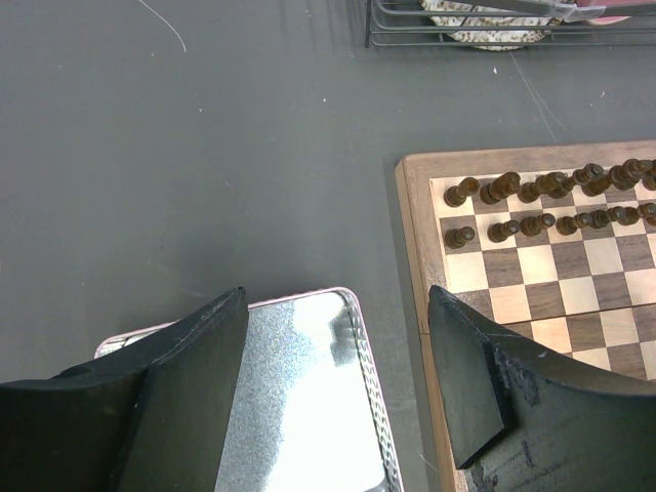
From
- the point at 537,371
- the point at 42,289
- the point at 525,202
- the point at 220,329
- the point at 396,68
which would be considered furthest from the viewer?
the point at 396,68

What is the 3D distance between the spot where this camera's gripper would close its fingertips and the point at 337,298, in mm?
168

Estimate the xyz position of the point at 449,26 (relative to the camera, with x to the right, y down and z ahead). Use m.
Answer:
(0.099, -0.188, 0.338)

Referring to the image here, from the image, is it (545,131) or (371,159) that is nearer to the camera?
(371,159)

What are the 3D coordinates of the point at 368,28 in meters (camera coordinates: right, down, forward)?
(0.030, -0.183, 0.334)

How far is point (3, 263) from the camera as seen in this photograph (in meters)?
0.291

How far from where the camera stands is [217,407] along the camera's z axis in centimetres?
11.4

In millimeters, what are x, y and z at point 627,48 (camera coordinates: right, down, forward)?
(300, -202, 403)

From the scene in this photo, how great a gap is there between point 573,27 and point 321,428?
0.410 metres

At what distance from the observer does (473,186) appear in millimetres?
294

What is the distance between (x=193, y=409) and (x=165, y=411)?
0.015m

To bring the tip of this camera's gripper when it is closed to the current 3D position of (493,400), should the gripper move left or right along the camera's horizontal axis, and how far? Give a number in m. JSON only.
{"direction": "right", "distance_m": 0.033}

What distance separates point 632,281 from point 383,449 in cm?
24.6

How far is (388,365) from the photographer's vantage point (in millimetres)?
315

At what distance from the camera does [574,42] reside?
0.390 metres

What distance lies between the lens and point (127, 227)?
1.008 ft

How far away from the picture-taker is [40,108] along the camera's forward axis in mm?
315

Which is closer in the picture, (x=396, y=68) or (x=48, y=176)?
(x=48, y=176)

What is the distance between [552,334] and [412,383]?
4.59 inches

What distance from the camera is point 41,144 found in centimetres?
31.0

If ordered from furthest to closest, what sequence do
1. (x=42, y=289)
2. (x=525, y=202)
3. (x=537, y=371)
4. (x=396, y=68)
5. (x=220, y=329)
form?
(x=396, y=68)
(x=525, y=202)
(x=42, y=289)
(x=220, y=329)
(x=537, y=371)

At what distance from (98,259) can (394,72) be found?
0.294 meters

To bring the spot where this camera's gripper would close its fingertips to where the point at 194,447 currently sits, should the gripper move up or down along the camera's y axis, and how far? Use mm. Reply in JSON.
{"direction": "down", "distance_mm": 30}

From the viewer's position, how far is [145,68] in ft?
1.090

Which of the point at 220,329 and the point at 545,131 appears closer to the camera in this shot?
the point at 220,329

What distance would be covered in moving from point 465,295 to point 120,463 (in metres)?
0.277

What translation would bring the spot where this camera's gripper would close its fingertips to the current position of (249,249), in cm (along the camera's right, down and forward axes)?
(-6.7, -1.7, 16.7)
